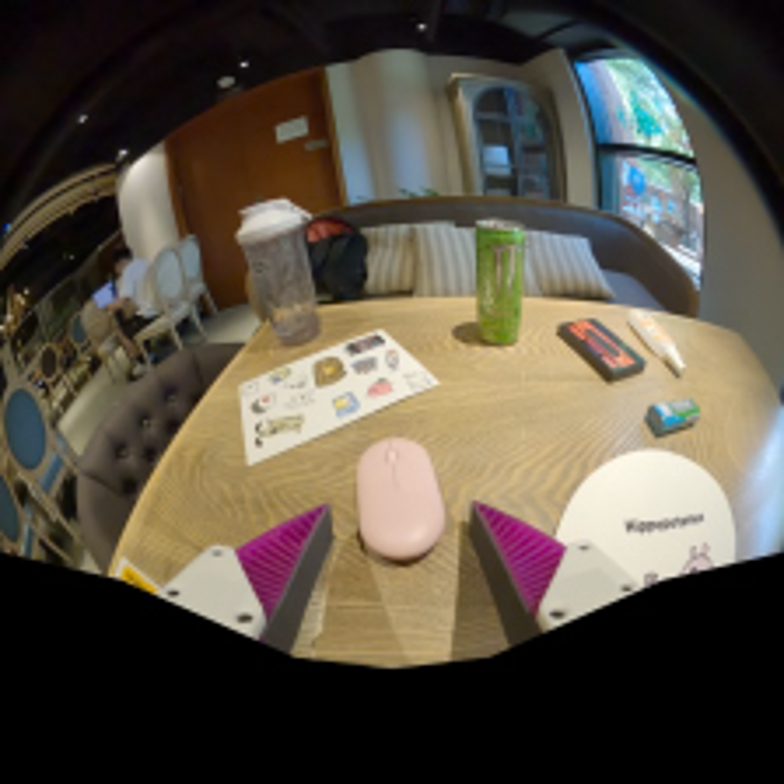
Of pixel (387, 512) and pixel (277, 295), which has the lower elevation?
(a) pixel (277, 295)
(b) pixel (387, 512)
b

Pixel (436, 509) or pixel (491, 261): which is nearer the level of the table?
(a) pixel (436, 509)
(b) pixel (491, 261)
a

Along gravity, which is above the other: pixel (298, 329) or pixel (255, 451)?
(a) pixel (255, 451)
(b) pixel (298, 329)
b

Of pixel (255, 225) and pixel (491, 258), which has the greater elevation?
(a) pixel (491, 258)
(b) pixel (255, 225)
b

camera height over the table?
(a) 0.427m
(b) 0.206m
b

